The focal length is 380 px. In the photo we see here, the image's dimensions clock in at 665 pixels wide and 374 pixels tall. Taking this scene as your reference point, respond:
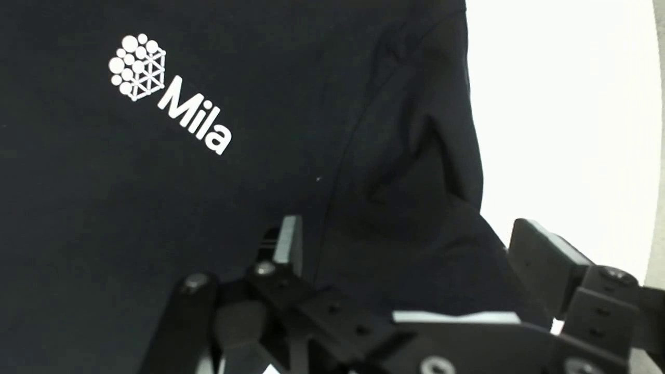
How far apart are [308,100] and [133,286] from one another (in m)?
0.165

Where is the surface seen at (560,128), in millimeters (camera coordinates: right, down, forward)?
(128, -34, 214)

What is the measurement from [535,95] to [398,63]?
7.9 cm

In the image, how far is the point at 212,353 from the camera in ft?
0.289

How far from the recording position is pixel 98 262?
246 mm

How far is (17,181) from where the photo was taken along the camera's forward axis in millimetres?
246

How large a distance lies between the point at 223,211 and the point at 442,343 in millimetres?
178

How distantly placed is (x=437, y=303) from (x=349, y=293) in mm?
53

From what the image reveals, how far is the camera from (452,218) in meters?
0.221

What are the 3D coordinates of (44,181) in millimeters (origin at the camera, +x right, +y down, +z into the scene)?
(-185, -4, 245)

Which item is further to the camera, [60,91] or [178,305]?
[60,91]

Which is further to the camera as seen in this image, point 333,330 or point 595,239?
point 595,239

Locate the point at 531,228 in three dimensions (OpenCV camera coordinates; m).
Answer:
(0.076, 0.016, 0.146)

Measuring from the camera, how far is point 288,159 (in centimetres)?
23.4

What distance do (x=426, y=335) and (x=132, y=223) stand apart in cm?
21.2

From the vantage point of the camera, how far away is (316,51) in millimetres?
227

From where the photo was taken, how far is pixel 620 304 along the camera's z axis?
0.095 metres

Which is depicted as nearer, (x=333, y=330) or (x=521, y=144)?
(x=333, y=330)

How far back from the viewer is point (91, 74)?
9.39 inches

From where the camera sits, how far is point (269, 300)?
0.105m

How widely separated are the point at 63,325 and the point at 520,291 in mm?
289
